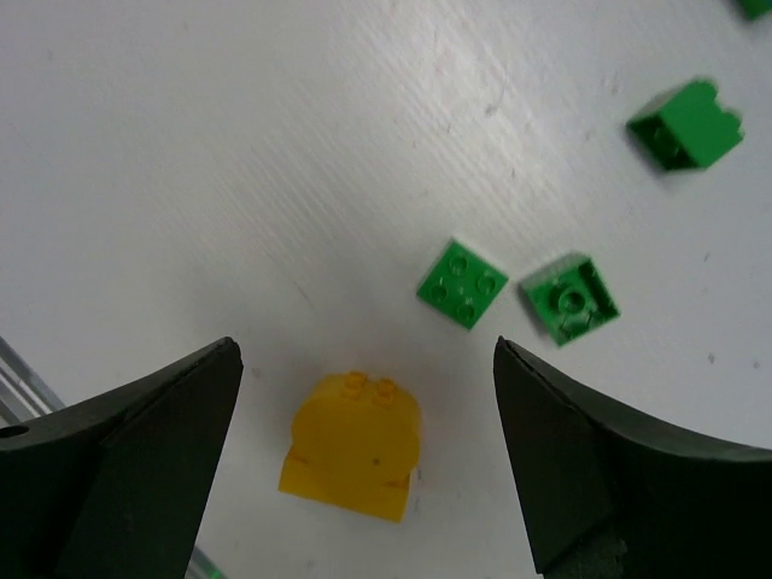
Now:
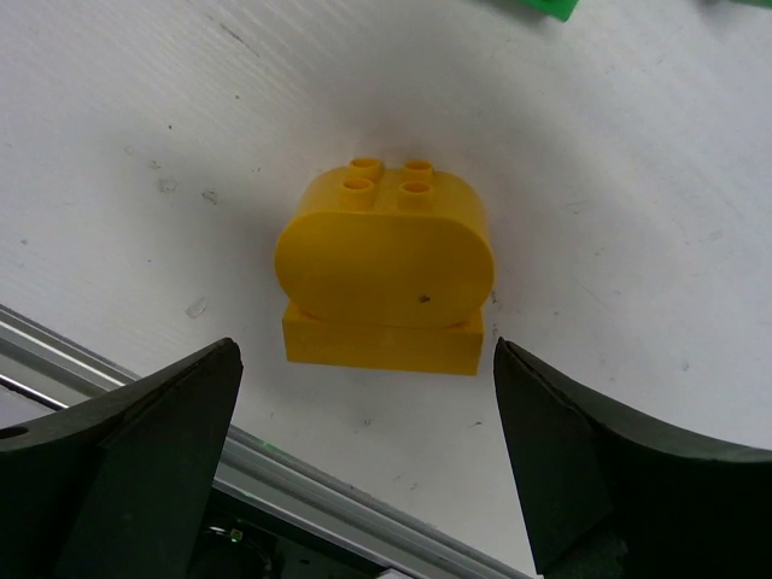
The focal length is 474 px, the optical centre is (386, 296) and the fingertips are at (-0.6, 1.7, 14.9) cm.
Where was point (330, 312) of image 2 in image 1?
[316, 459]
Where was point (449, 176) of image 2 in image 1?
[403, 391]
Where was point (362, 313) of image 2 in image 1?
[336, 464]
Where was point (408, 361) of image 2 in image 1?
[358, 504]
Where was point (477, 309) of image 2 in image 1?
[406, 474]
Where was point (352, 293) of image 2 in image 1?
[333, 449]
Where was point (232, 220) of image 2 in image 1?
[264, 389]
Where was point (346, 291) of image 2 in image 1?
[330, 447]
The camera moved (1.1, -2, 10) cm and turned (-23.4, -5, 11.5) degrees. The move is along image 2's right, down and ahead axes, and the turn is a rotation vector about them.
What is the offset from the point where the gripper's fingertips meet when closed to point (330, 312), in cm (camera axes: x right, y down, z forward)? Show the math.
Match in image 1: (316, 459)
Lens distortion: small
With the camera's turn undone = (316, 459) rotated by (23.4, 5, -11.5) degrees = (374, 266)
Shift in y = 266 - 312 = -46 px
Pixels from centre = 266 - 296 = -30 px
Depth = (focal length * move down - pixels from centre * move ahead) / shift = (474 * (-2) - (-30) * 10) / (-46) = (-948 - (-300)) / (-46) = -648 / (-46) = 14.1 cm
Right of the camera = (x - centre x) * depth / focal length = (330 - 386) * 14.1 / 474 = -1.7 cm
Down from the camera = (y - centre y) * depth / focal length = (312 - 296) * 14.1 / 474 = 0.5 cm
From the fingertips = (right, down, depth) - fingertips = (-1.7, 0.5, 14.1) - (-0.6, 1.7, 14.9) = (-1.1, -1.2, -0.8) cm
Is that point where the fingertips would close? maybe
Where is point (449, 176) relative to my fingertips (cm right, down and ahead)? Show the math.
Match in image 1: (403, 391)
Lens distortion: small
With the camera's turn undone = (403, 391) rotated by (23.4, 5, -11.5) degrees = (444, 186)
Shift in y = 186 - 176 = 10 px
Pixels from centre = 186 - 296 = -110 px
Depth = (focal length * move down - pixels from centre * move ahead) / shift = (474 * (-2) - (-110) * 10) / 10 = (-948 - (-1100)) / 10 = 152 / 10 = 15.2 cm
Right of the camera = (x - centre x) * depth / focal length = (449 - 386) * 15.2 / 474 = 2.0 cm
Down from the camera = (y - centre y) * depth / focal length = (176 - 296) * 15.2 / 474 = -3.8 cm
From the fingertips = (right, down, depth) - fingertips = (2.0, -3.8, 15.2) - (-0.6, 1.7, 14.9) = (2.6, -5.5, 0.3) cm
Is that point where the fingertips would close? no
